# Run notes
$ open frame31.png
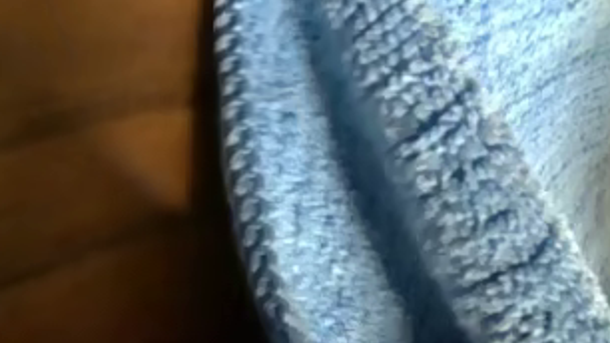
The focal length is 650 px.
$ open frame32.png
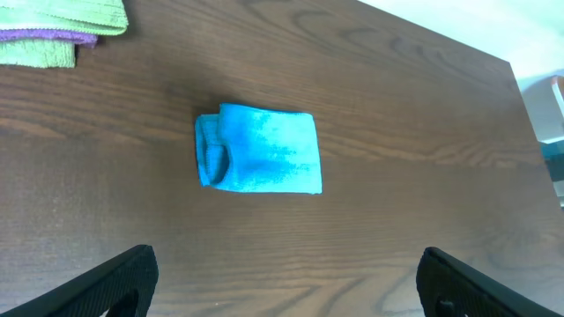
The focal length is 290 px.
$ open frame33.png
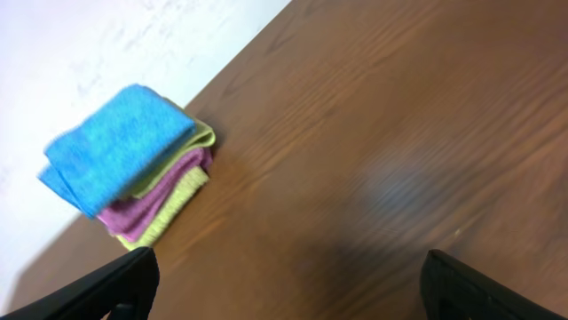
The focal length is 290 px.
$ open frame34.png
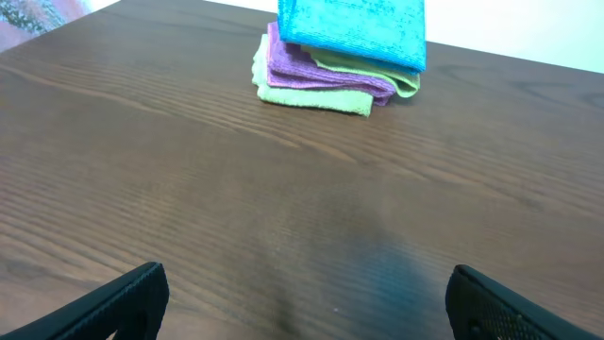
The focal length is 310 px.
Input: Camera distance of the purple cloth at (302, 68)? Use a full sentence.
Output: The distance from the camera to the purple cloth at (302, 68) is 337 millimeters.
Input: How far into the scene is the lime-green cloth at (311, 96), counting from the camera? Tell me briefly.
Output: The depth of the lime-green cloth at (311, 96) is 362 millimeters.
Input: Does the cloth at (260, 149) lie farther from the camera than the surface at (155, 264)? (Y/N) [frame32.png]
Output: Y
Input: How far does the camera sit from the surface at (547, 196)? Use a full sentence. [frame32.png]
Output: From the lens, the surface at (547, 196) is about 756 millimeters away.
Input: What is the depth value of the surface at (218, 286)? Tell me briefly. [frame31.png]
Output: The surface at (218, 286) sits 89 millimeters from the camera.
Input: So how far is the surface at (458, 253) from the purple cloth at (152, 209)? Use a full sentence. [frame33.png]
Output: As the crow flies, the surface at (458, 253) to the purple cloth at (152, 209) is 337 millimeters.
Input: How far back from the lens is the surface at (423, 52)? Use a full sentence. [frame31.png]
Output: Looking through the camera, the surface at (423, 52) is about 86 millimeters away.
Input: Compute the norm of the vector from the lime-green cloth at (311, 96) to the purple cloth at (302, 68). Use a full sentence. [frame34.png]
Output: As the crow flies, the lime-green cloth at (311, 96) to the purple cloth at (302, 68) is 37 millimeters.
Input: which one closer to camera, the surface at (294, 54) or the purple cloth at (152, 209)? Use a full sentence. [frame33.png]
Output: For the surface at (294, 54) versus the purple cloth at (152, 209), closer to the camera is the purple cloth at (152, 209).
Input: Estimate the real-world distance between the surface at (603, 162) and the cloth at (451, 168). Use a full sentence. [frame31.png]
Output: Measured in 3D, the distance from the surface at (603, 162) to the cloth at (451, 168) is 163 millimeters.
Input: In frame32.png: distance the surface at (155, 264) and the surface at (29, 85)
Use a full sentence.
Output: The distance separating the surface at (155, 264) and the surface at (29, 85) is roughly 302 millimeters.
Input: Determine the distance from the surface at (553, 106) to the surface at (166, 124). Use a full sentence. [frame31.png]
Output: Taking depth into account, the surface at (553, 106) and the surface at (166, 124) are 133 millimeters apart.
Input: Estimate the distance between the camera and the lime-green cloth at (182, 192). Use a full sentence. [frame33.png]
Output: The distance from the camera to the lime-green cloth at (182, 192) comes out to 381 millimeters.
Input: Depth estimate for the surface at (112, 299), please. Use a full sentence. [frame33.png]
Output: In camera coordinates, the surface at (112, 299) has a depth of 74 millimeters.
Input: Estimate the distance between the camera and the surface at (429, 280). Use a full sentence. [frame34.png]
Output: Relative to the camera, the surface at (429, 280) sits at a depth of 234 millimeters.
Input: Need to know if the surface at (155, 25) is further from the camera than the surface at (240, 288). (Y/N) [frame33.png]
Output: Y
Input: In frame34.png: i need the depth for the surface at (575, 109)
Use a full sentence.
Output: Looking through the camera, the surface at (575, 109) is about 415 millimeters away.
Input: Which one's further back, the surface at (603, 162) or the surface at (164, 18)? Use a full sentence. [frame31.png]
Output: Between the surface at (603, 162) and the surface at (164, 18), the more distant from the lens is the surface at (603, 162).
